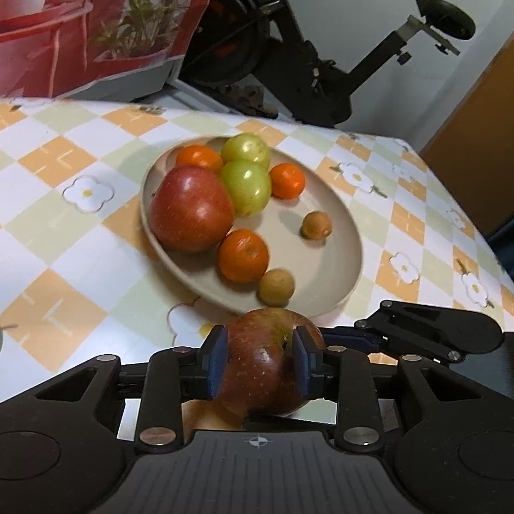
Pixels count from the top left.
Which is the far one, the green fruit at 246,181 or the exercise bike at 233,44? Tell me briefly.
The exercise bike is further away.
Set the gripper width for the red apple at 192,213: how wide is it, in millimeters? Tell me briefly.
My estimate is 57 millimetres.
What distance is the red apple at 192,213 from the camera at, in millimeters? Tell me briefly.
It's about 216 millimetres away.
The green fruit at 246,181 and the exercise bike at 233,44: distance, in millimeters? Tell me briefly.
Straight line: 1114 millimetres.
